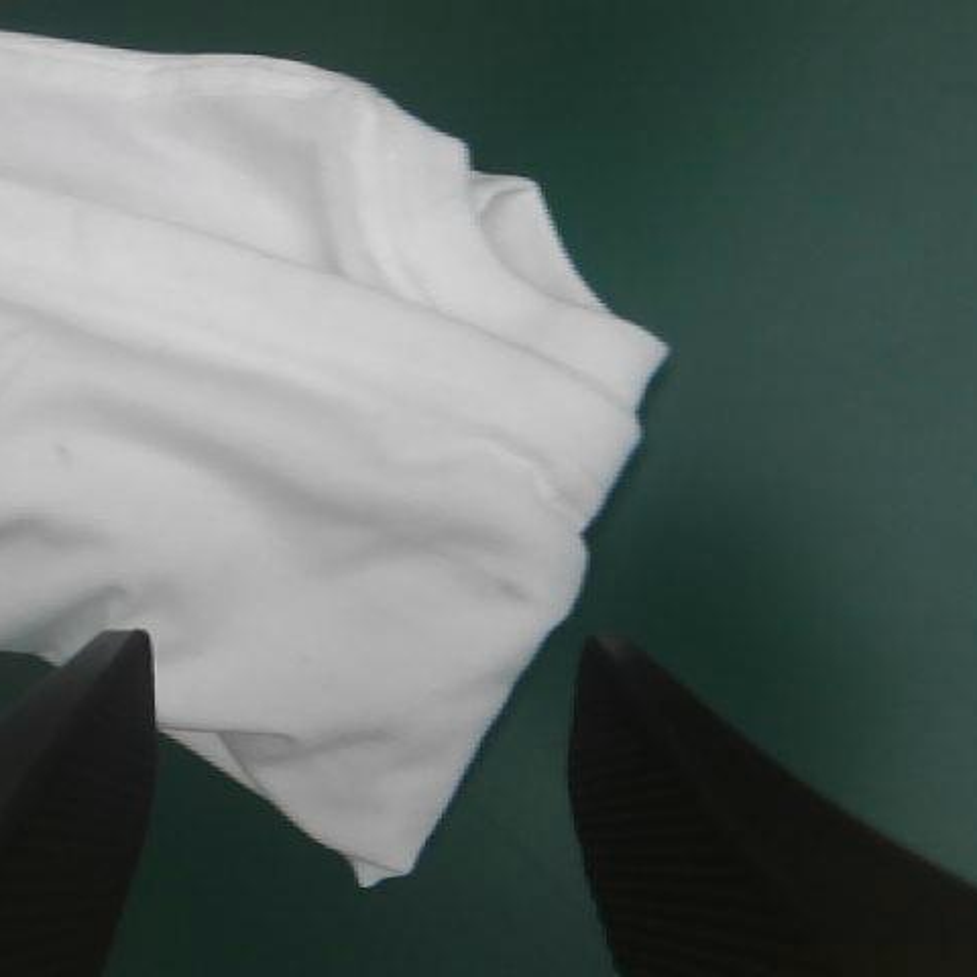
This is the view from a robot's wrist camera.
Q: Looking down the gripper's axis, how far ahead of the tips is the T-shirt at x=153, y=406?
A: Still 13.1 centimeters.
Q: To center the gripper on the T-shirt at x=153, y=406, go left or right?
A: That's left.
